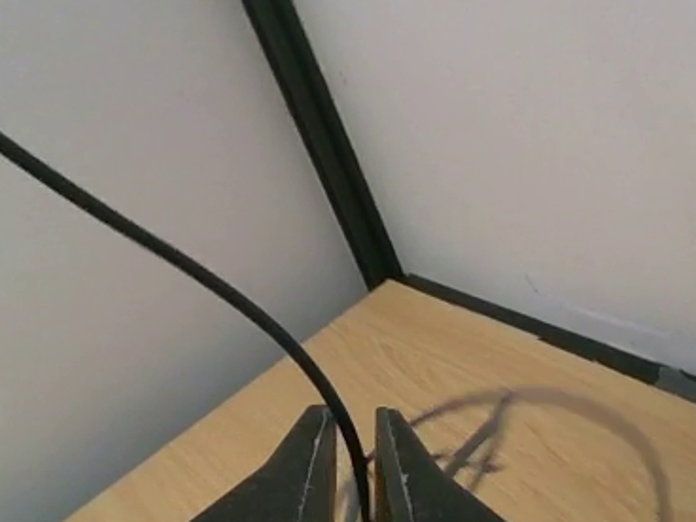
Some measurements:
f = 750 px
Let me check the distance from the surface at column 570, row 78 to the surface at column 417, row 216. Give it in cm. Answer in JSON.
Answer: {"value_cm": 23.6}
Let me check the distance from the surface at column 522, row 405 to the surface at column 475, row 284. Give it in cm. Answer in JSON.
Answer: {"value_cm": 15.5}
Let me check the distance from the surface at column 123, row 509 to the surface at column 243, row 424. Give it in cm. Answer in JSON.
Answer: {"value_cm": 10.5}
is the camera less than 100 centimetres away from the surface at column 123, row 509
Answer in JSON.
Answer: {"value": true}
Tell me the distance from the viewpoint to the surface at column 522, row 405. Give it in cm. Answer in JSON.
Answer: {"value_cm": 46.4}
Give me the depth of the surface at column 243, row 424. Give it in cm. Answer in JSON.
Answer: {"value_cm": 56.4}
